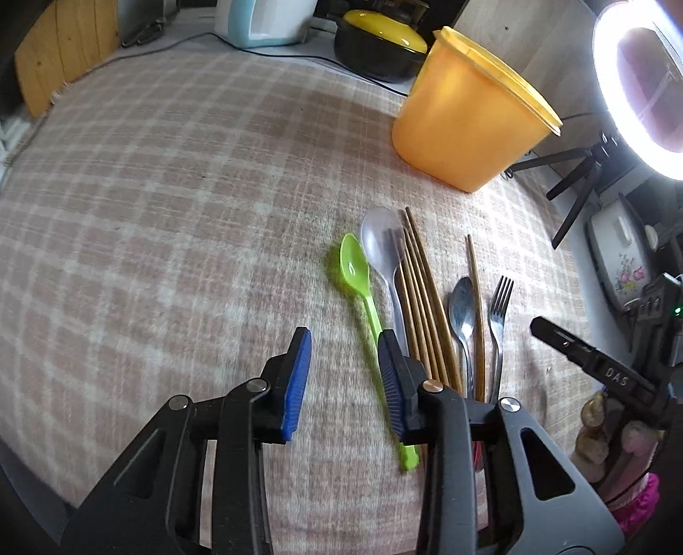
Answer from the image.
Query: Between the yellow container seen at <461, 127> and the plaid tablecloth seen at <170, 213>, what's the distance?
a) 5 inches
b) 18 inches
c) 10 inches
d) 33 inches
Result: c) 10 inches
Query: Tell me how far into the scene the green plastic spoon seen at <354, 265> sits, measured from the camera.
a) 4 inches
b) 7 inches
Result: b) 7 inches
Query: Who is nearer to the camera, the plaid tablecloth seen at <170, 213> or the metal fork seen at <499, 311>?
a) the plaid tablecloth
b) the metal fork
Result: a) the plaid tablecloth
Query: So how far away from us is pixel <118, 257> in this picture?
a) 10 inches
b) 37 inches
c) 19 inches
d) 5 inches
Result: d) 5 inches
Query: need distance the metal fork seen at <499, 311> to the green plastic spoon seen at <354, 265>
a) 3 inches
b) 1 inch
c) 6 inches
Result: c) 6 inches
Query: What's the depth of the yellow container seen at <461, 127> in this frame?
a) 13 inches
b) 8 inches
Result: b) 8 inches
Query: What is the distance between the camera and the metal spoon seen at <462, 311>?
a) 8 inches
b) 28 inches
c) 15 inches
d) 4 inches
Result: a) 8 inches
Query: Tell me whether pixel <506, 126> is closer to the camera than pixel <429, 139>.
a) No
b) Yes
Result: b) Yes
